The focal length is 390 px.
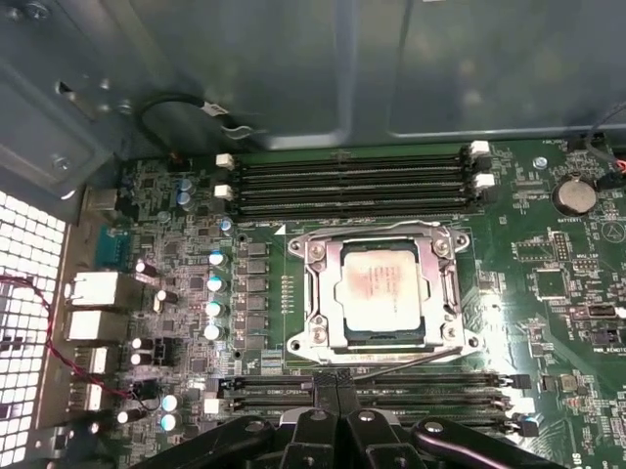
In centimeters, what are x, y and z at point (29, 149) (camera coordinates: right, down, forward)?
(-11.8, -3.8, 16.1)

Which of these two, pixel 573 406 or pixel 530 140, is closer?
pixel 573 406

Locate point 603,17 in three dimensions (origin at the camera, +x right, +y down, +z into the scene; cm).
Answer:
(11.5, -8.8, 15.2)

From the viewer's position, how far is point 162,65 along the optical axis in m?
0.177

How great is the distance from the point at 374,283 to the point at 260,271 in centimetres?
6.3

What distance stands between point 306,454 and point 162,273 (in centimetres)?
16.7

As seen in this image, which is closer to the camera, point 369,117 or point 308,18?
point 308,18

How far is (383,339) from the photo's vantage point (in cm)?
20.4

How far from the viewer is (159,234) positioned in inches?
9.25

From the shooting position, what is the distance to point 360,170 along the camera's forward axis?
0.235m

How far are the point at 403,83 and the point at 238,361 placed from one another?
16.7 centimetres

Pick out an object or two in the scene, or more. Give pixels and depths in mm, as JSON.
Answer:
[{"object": "cover", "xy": [434, 283], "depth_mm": 207}, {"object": "socket", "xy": [315, 337], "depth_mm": 207}, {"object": "chip", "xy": [381, 285], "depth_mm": 208}]

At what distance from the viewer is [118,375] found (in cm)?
21.1

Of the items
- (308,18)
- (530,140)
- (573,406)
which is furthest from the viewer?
(530,140)

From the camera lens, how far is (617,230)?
0.215 metres

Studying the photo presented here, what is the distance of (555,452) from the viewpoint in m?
0.187

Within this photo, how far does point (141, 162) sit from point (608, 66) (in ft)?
0.855

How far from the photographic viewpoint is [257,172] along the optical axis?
0.236 meters
